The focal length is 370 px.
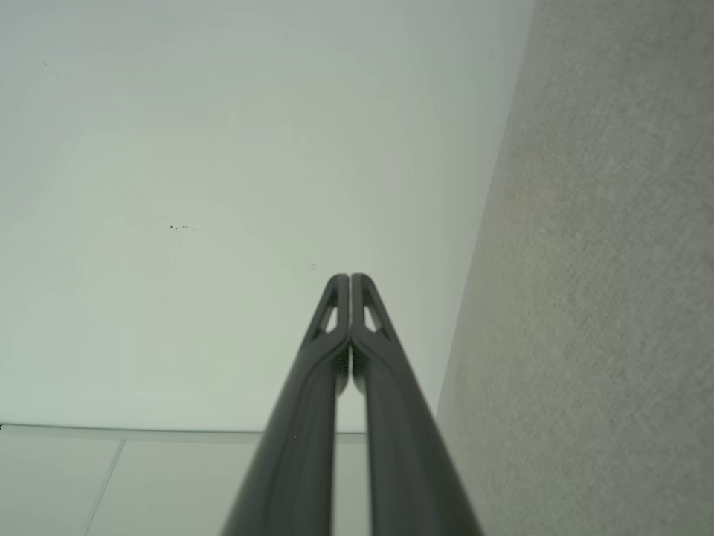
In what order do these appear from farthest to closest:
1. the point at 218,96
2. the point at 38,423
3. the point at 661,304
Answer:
the point at 38,423 > the point at 218,96 > the point at 661,304

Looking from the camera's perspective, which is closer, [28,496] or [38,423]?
[28,496]

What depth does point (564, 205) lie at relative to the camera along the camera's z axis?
0.235m

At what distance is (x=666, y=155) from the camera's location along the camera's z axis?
158mm

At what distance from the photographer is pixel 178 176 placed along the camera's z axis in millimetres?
627

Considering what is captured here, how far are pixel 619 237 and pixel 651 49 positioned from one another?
8.9 centimetres

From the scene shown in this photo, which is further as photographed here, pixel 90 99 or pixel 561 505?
pixel 90 99

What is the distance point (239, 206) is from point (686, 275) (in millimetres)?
628

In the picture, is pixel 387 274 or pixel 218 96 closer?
pixel 218 96

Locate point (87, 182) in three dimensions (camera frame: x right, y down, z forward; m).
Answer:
(-0.490, -0.155, 0.630)

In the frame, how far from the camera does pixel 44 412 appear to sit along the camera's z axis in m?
1.043

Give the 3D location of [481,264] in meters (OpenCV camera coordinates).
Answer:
(0.133, -0.004, 0.394)

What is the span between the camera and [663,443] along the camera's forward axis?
6.41 inches

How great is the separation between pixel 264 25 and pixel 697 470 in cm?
60.7

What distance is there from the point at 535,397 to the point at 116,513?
0.925 metres

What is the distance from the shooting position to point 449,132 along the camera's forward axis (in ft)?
1.872

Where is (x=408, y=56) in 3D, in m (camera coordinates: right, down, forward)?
(0.073, -0.301, 0.510)

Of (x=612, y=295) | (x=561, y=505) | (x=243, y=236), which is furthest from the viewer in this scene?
(x=243, y=236)

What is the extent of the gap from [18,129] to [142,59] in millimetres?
269

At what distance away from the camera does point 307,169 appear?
0.612 m

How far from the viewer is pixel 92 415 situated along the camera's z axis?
1048 mm

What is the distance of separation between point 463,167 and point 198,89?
43.7cm

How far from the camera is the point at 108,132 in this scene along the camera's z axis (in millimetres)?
583
